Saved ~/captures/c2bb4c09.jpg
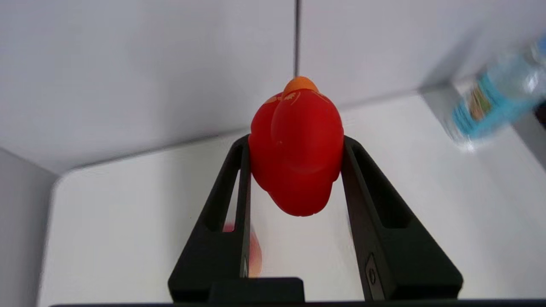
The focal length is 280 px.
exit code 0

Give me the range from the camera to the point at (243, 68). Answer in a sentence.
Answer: The point at (243, 68) sits about 32.2 cm away.
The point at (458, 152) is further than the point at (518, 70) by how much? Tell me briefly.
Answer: About 10.8 cm further away.
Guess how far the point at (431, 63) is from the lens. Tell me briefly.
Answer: Maybe 39.4 cm.
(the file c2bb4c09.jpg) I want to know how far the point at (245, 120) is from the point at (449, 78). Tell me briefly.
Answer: Roughly 33.8 cm in a straight line.
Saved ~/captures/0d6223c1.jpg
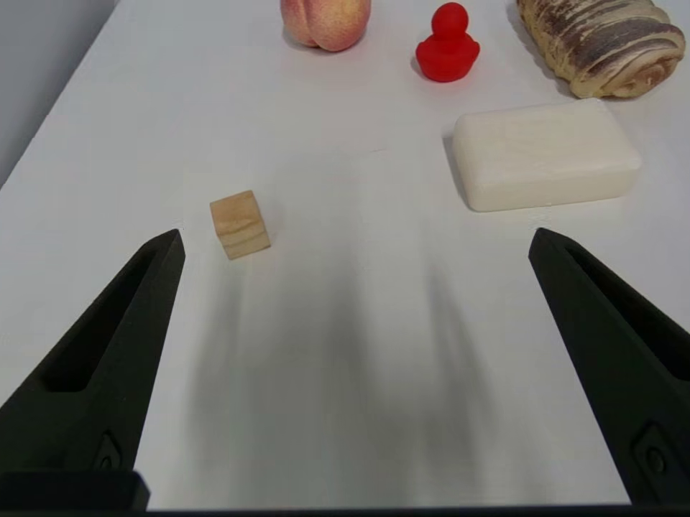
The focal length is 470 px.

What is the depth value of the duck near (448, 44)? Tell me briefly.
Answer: 33.4 cm, roughly.
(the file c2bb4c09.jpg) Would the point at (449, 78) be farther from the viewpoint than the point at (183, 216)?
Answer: Yes.
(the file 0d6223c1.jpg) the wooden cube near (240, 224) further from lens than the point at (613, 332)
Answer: Yes.
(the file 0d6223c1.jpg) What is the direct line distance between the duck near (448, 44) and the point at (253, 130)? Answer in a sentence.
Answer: My estimate is 15.3 cm.
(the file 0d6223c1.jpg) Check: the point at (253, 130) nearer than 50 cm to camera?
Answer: Yes.
